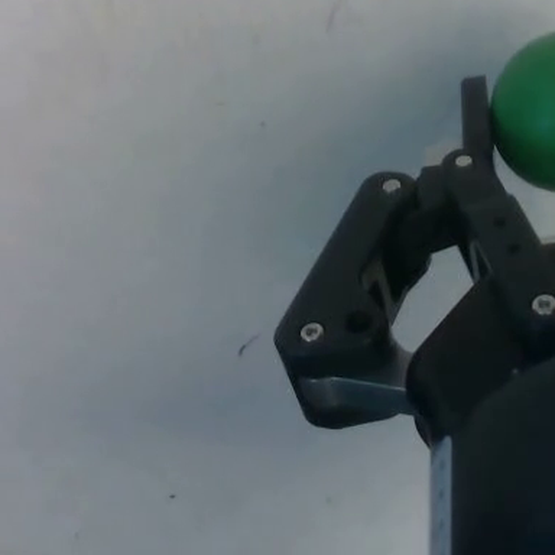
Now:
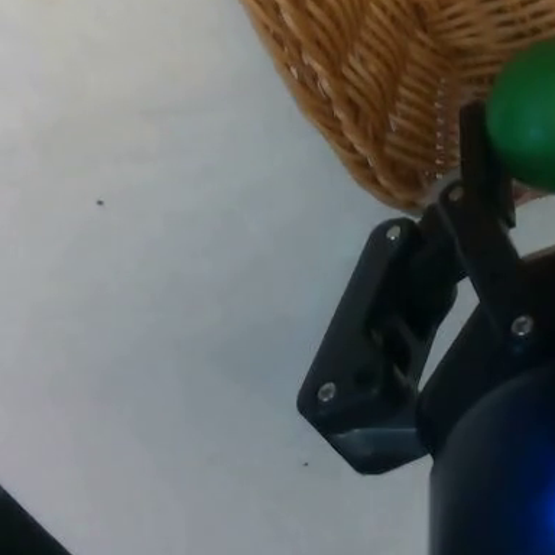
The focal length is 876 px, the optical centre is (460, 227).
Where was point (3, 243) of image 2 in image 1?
out of view
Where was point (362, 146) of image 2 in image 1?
out of view
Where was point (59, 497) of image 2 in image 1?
out of view
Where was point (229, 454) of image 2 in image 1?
out of view
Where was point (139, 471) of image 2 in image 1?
out of view
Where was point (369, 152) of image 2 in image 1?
out of view
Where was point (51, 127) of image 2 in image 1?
out of view
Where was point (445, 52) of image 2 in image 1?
out of view
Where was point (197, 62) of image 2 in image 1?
out of view
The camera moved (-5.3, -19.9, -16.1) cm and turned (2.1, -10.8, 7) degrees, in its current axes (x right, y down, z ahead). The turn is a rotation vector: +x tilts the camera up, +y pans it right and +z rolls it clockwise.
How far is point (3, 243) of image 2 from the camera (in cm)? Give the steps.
Match in image 1: out of view, so can't triangulate
Estimated depth ≈ 39.5 cm
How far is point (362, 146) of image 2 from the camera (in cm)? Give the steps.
Match in image 1: out of view, so can't triangulate
Estimated depth ≈ 28.9 cm
